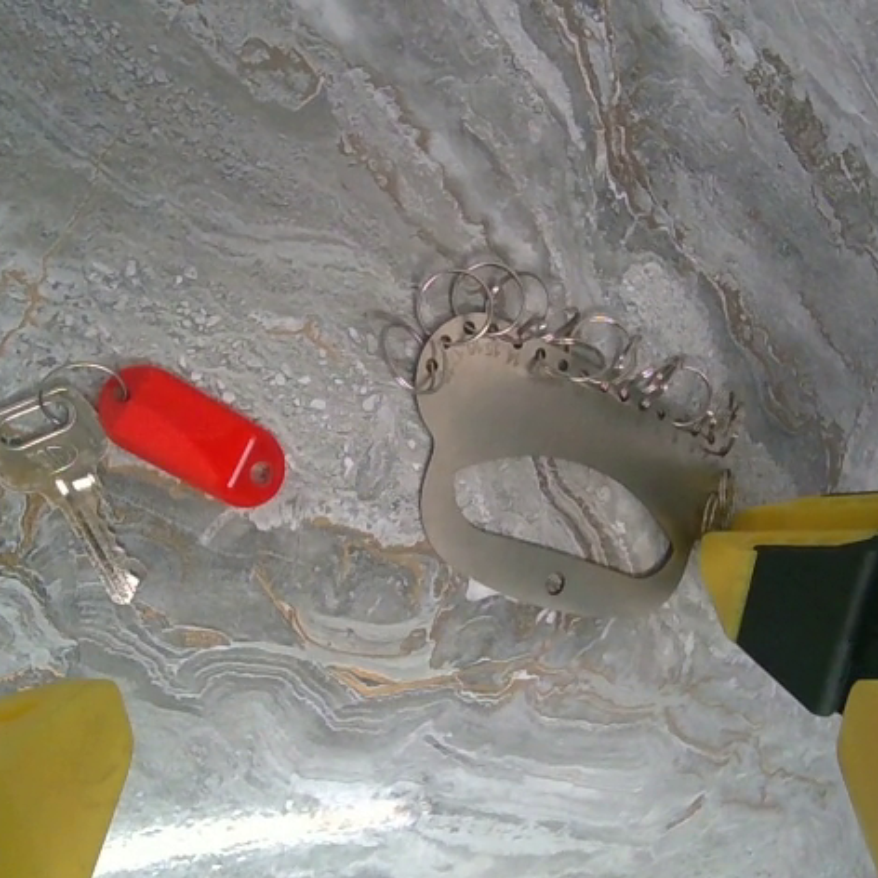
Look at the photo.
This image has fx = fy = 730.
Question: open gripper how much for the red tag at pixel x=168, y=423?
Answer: ~21 mm

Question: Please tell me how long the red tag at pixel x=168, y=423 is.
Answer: ~48 mm

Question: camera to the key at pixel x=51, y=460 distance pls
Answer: ~167 mm

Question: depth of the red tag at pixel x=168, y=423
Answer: ~176 mm

